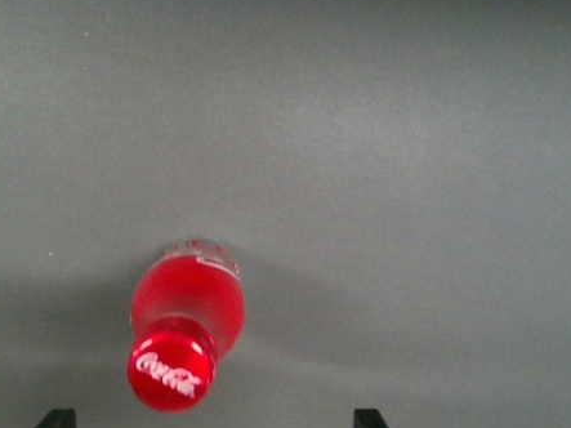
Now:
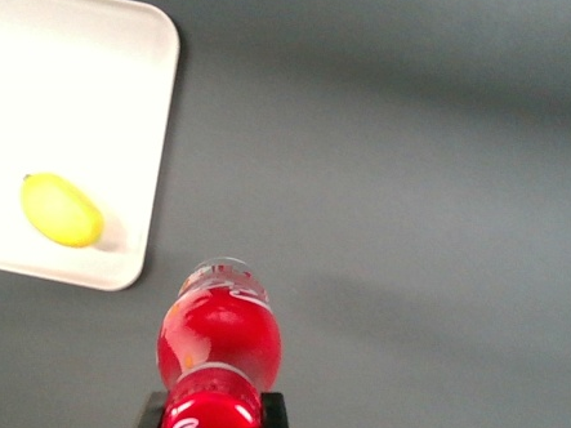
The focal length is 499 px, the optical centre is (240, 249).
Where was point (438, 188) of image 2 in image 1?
[253, 81]
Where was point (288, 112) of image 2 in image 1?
out of view
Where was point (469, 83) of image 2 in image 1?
out of view
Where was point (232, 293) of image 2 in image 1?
moved
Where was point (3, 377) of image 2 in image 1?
out of view
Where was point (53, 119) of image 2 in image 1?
out of view
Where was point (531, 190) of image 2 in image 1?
[392, 77]
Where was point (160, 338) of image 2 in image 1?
moved
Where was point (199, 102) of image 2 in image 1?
out of view
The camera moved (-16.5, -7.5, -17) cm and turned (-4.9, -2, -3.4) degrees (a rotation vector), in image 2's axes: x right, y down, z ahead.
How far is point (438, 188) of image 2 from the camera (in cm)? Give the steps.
Match in image 1: (253, 81)
Lens distortion: small
With the camera's turn undone = (253, 81) rotated by (4.9, 2, 3.4) degrees = (283, 33)
Shift in x = 283 - 438 = -155 px
Pixels from centre = 283 - 240 = 43 px
Depth = (focal length · move right - pixels from centre · move ahead) / shift = (499 · (-16.5) - 43 · (-17)) / (-155) = (-8233.5 - (-731)) / (-155) = -7502.5 / (-155) = 48.4 cm
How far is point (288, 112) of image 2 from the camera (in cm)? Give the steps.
Match in image 1: out of view, so can't triangulate
Depth by eye ≈ 46.4 cm
